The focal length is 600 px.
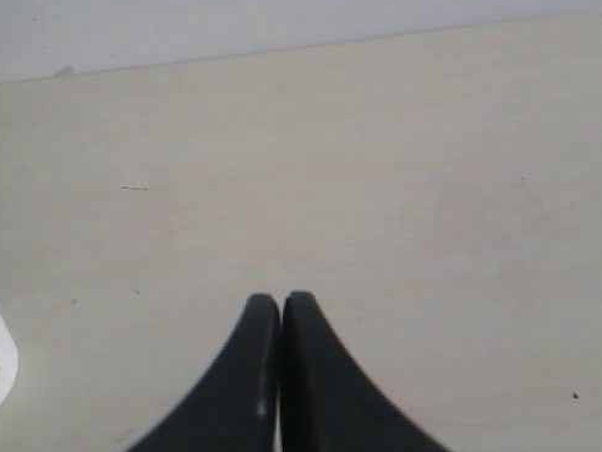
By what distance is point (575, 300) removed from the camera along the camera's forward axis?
1.157ft

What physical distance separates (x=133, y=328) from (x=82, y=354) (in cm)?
3.1

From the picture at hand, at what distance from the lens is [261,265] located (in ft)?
1.298

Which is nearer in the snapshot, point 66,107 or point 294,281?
point 294,281

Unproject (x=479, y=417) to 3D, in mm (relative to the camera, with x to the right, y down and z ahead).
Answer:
(85, 91, 302)

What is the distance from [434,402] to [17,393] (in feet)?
0.724

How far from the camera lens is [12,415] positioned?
0.323m

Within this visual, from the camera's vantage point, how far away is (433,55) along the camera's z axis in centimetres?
62.1

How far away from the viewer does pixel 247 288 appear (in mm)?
380

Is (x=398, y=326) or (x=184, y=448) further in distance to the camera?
(x=398, y=326)

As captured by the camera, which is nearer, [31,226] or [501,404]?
[501,404]

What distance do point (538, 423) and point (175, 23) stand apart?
20.45 inches

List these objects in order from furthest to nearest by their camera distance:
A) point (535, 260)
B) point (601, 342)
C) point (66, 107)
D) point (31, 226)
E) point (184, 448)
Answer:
point (66, 107) > point (31, 226) > point (535, 260) > point (601, 342) > point (184, 448)

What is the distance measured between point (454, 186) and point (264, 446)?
39.4cm

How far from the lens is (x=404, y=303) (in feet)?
1.184

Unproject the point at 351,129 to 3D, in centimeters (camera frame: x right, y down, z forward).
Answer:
(4.4, -8.4, 51.9)

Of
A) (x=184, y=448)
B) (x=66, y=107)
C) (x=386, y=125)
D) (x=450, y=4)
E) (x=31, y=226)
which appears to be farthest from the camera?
(x=450, y=4)

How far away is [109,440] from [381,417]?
265mm

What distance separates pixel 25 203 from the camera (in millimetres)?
473

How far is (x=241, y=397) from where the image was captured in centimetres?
8.1

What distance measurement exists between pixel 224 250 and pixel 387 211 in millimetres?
117

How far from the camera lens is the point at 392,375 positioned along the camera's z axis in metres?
0.323

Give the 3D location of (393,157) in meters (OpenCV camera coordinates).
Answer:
(0.074, -0.055, 0.481)
